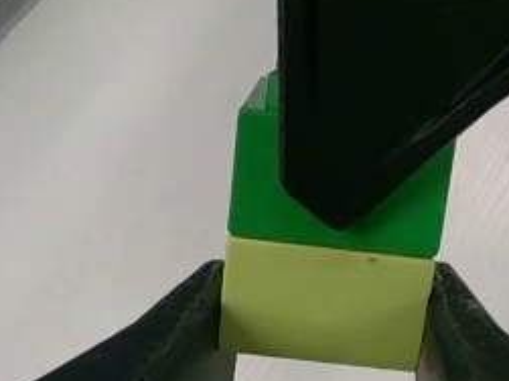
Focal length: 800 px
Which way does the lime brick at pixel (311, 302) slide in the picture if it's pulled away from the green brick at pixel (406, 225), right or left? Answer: left
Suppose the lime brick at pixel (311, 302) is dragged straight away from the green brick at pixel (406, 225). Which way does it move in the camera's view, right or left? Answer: left
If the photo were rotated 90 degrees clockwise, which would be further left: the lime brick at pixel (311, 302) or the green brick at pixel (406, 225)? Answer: the lime brick
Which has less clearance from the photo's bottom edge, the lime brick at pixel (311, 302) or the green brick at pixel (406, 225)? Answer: the lime brick
